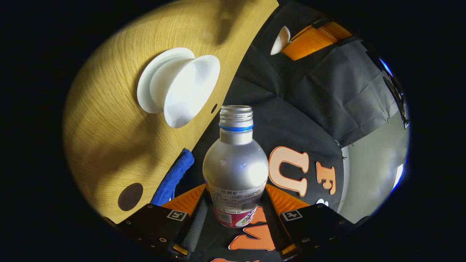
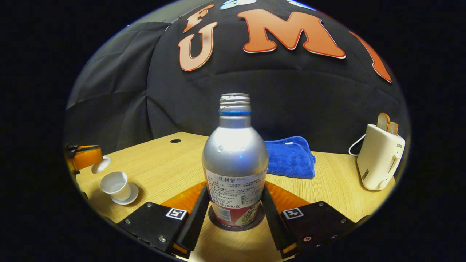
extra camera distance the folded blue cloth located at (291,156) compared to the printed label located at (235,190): 269 mm.
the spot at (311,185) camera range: 230 mm.
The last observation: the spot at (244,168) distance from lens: 81 mm.
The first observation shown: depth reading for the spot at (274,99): 764 mm.
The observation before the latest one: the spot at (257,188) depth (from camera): 89 mm.
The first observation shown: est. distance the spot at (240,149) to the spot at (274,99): 786 mm.
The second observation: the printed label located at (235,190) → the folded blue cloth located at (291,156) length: 332 mm.
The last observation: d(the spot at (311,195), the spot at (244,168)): 249 mm.
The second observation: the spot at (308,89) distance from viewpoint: 299 mm.
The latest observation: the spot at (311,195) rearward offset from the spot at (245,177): 110 mm.
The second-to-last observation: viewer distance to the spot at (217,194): 92 mm.
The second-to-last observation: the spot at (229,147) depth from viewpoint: 90 mm.
